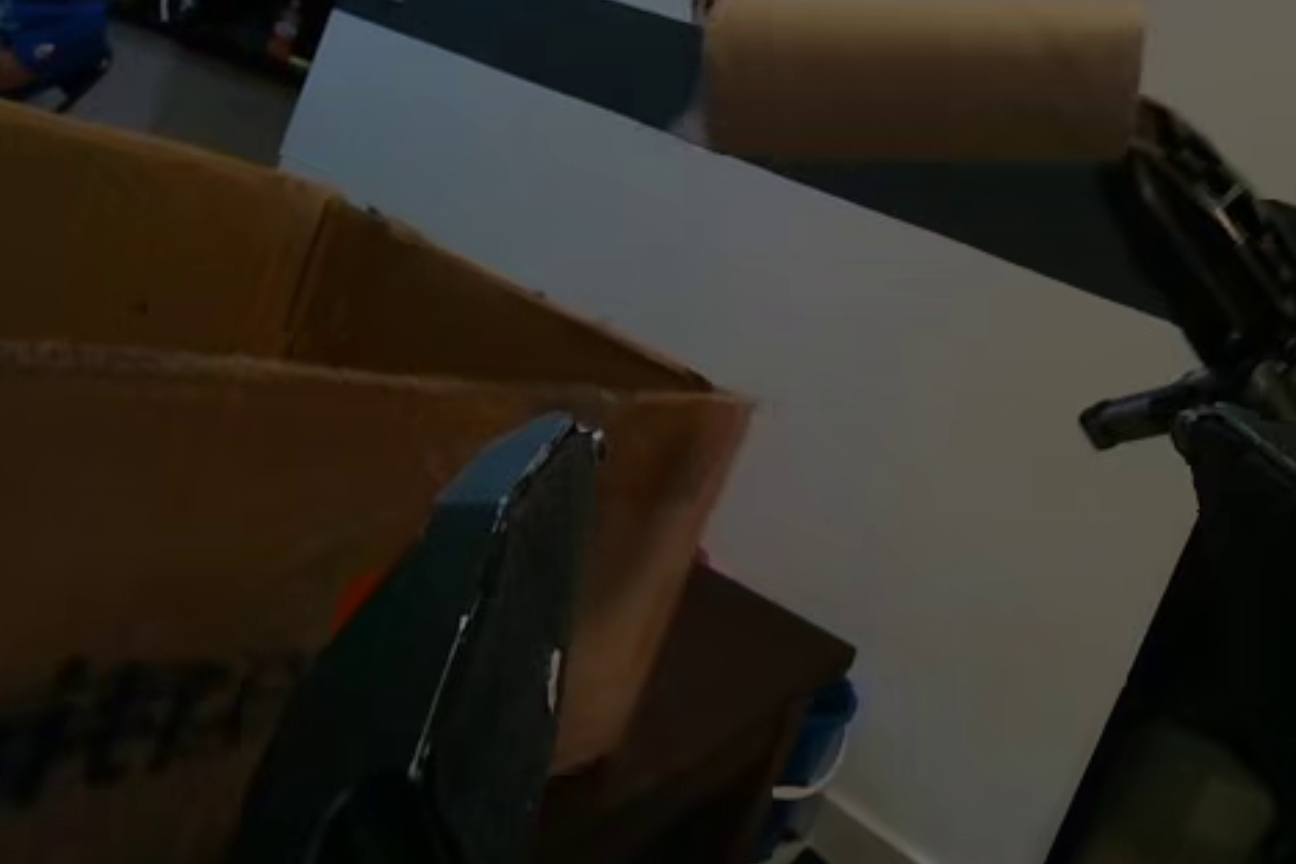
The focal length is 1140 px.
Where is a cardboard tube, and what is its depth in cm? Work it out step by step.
Location: (818, 109)
Endpoints: (707, 71), (1136, 87)
Span in pixels = √((1136 − 707)² + (87 − 71)²) = 429 px
Actual span ≈ 9.6 cm
Depth = focal length × actual span / span in pixels = 1140 × 9.6 / 429 = 25.5 cm
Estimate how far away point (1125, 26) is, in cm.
24.4
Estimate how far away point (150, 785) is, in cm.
25.6
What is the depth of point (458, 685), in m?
0.073
